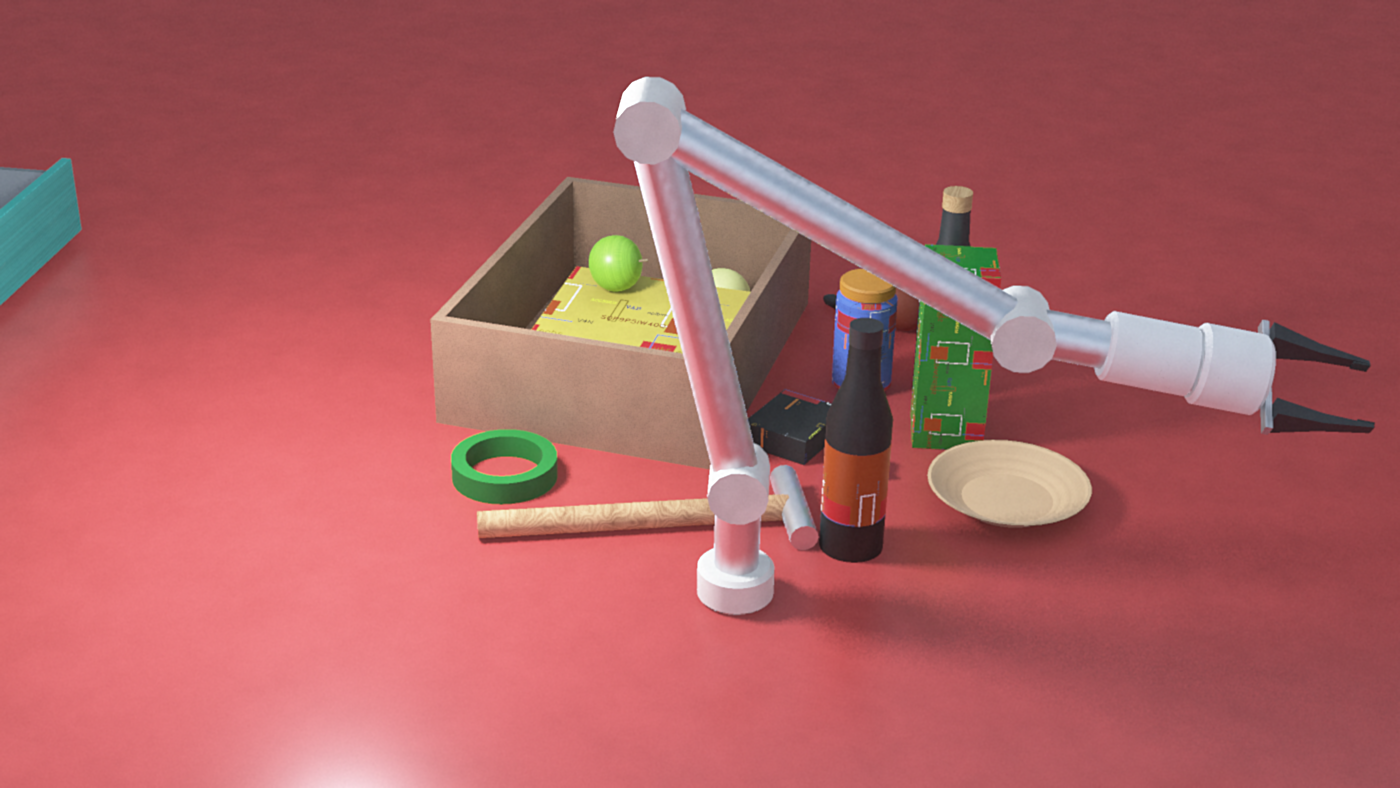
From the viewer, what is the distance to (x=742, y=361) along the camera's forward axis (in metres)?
1.91

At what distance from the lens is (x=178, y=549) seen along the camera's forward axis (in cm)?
172.1

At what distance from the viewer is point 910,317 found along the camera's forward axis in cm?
210.7

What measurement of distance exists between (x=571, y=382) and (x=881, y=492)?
352 mm

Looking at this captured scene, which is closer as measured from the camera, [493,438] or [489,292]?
[493,438]

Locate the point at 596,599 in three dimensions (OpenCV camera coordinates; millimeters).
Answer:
(-92, 183, 1665)

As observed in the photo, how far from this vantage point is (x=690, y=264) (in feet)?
4.92

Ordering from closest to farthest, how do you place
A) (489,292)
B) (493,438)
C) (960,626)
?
(960,626), (493,438), (489,292)

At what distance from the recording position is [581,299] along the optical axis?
6.712ft

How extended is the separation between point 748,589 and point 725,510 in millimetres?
81

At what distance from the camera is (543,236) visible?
7.001 ft

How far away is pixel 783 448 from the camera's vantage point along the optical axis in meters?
1.88

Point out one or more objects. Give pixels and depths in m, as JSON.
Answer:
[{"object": "box", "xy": [791, 426], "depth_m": 1.888}]

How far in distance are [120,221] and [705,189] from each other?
757 millimetres

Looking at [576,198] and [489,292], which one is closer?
[489,292]

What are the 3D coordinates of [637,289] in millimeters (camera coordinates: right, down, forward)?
(-69, -116, 2064)

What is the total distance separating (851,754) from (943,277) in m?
0.39

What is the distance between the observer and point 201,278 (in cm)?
222.7
